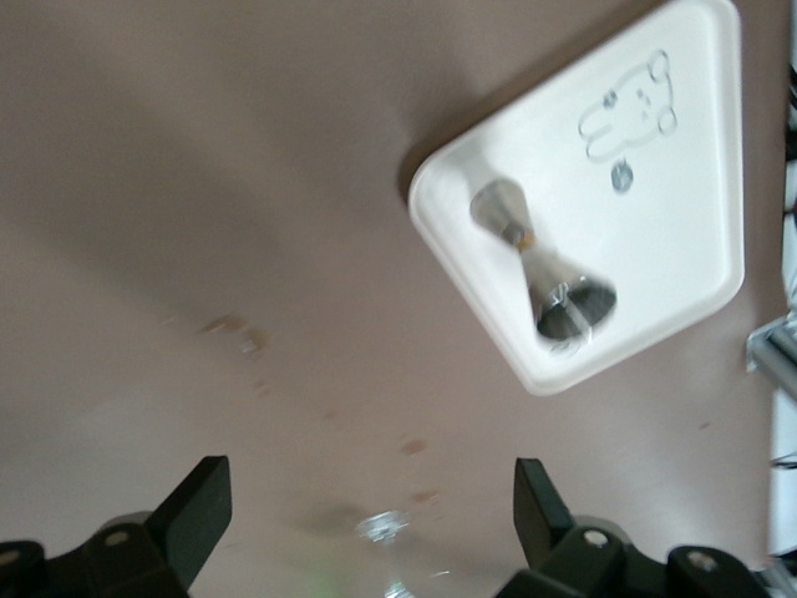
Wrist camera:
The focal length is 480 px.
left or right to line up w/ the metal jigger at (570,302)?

Right.

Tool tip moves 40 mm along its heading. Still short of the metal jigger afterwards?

Yep.

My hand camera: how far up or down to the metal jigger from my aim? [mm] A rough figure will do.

55 mm up.

